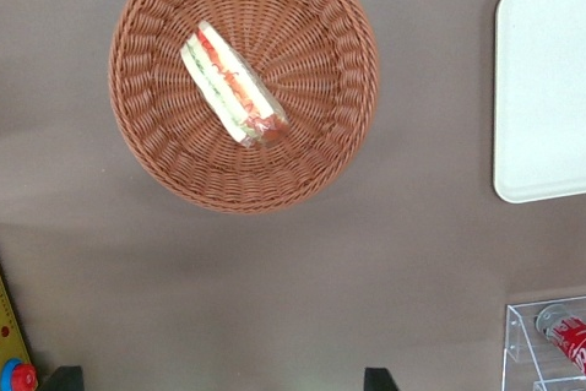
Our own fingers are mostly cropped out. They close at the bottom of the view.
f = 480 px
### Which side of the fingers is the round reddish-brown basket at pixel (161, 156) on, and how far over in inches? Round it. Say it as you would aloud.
Left four inches

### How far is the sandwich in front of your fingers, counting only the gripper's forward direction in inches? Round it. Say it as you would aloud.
Thirteen inches

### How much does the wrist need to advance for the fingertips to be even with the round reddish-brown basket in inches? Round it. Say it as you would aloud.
Sixteen inches

